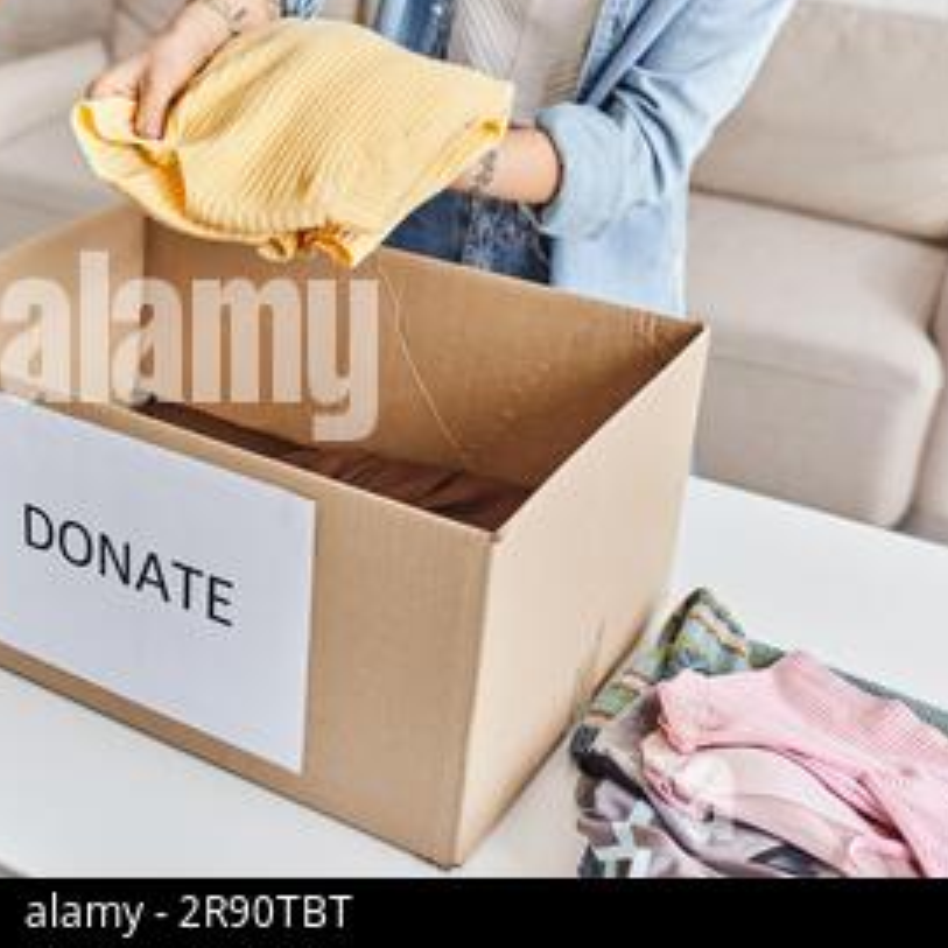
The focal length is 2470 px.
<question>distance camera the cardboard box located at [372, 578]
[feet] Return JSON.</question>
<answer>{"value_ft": 5.0}</answer>
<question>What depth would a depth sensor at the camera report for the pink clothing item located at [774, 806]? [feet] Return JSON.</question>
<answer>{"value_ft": 5.1}</answer>
